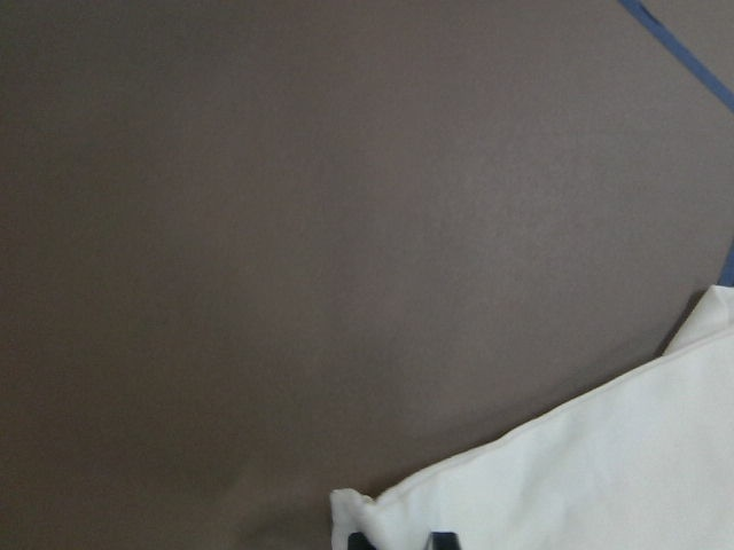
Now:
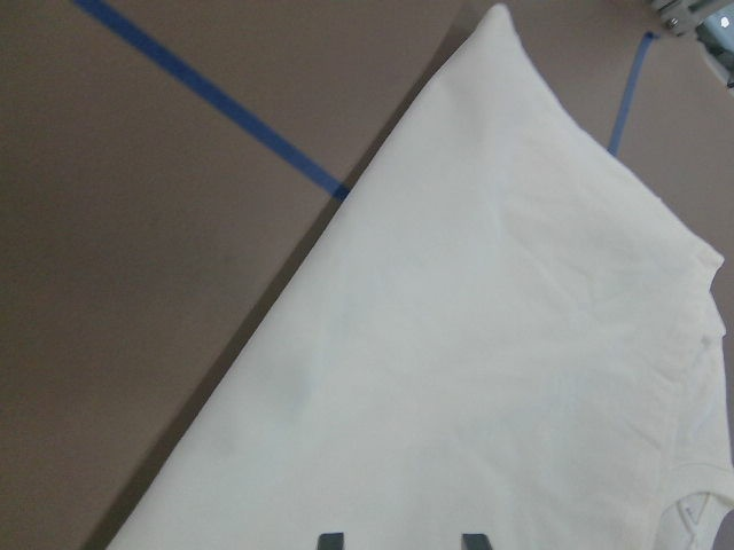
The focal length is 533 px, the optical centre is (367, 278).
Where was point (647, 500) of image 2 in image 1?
out of view
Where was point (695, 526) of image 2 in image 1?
out of view
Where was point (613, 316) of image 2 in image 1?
out of view
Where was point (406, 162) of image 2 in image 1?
out of view
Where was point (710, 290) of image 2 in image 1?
out of view
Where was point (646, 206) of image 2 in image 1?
out of view
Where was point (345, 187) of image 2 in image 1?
out of view
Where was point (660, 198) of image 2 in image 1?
out of view
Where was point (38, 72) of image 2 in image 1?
out of view
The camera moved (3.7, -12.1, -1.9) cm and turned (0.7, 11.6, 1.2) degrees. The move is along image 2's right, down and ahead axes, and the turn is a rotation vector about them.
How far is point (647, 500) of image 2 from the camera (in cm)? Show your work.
Same point in image 1: out of view, so can't triangulate
Estimated depth ~ 34.6 cm
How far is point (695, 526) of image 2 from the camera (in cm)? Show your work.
Same point in image 1: out of view, so can't triangulate
Estimated depth ~ 36.6 cm
